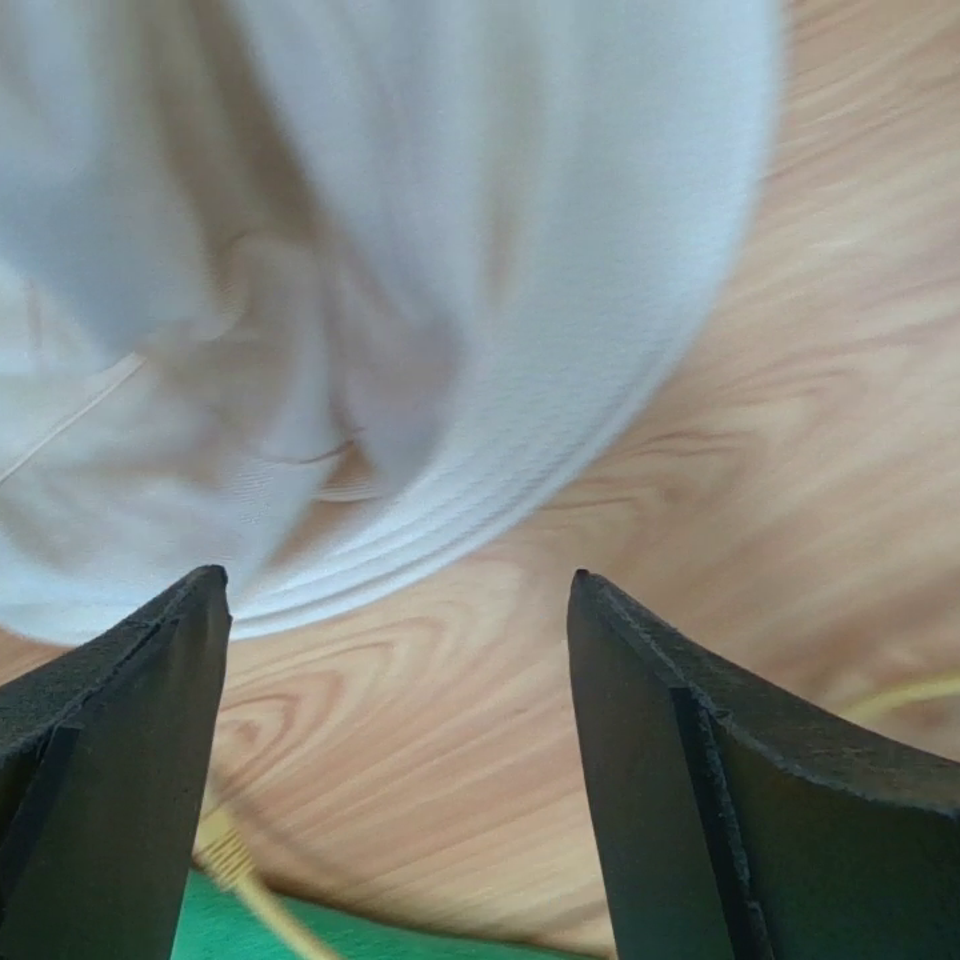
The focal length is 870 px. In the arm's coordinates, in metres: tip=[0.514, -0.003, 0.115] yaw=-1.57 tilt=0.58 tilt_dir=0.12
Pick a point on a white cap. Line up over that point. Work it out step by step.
White cap: at (198, 282)
Spot straight below the gripper: (427, 457)
Offset right in the picture ~ -0.039 m
Offset up in the picture ~ 0.051 m
Picture right, in the arm's axes = (cos(yaw), sin(yaw)) = (cos(-1.57), sin(-1.57)) = (0.001, -1.000)
Picture up, in the arm's axes = (-sin(yaw), cos(yaw)) = (1.000, 0.001)
Move = offset right * picture right + offset up * picture up = -0.039 * (0.001, -1.000) + 0.051 * (1.000, 0.001) = (0.051, 0.039) m
Target = tip + move = (0.514, -0.003) + (0.051, 0.039) = (0.565, 0.036) m
Distance to move = sqrt(0.051**2 + 0.039**2) = 0.064 m
Lined up before moving (within 0.02 m)? 0.064 >= 0.02, so no
